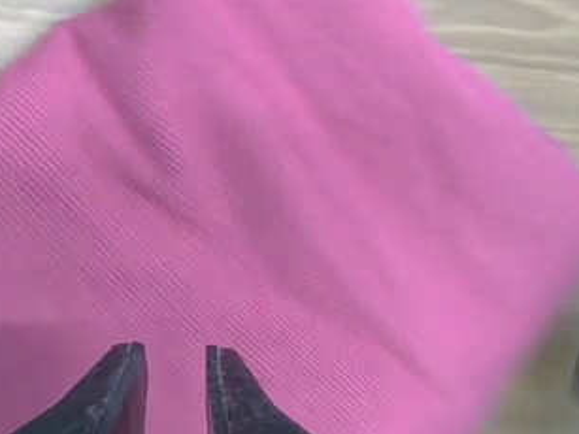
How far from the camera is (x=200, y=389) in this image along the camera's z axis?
0.198 metres

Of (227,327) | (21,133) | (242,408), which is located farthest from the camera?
(227,327)

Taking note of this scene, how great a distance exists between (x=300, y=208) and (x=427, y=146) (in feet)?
0.141

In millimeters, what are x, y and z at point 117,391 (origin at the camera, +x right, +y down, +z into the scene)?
(-27, 27, 112)

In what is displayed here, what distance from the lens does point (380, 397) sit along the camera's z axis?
216 millimetres

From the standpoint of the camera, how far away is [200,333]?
7.80 inches

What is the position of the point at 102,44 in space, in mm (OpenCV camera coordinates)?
(-46, -43, 182)

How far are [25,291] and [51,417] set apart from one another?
0.086 metres

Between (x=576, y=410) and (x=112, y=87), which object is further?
(x=576, y=410)

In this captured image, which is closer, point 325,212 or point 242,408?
point 242,408

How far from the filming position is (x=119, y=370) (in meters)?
0.122

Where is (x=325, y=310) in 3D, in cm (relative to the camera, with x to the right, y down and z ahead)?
(1.0, 2.7, 21.3)

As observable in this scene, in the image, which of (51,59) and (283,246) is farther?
(283,246)

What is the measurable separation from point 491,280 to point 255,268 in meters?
0.078

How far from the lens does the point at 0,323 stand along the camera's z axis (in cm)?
17.5

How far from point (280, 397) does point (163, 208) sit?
0.204ft

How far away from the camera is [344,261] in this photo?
21.3cm

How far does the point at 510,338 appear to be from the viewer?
9.52 inches

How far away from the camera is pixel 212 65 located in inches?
7.42

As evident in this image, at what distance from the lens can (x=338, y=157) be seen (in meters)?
0.211

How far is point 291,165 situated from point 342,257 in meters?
0.031

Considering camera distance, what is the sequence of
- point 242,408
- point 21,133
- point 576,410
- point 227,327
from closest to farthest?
point 242,408
point 21,133
point 227,327
point 576,410

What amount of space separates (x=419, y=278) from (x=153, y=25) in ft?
0.346
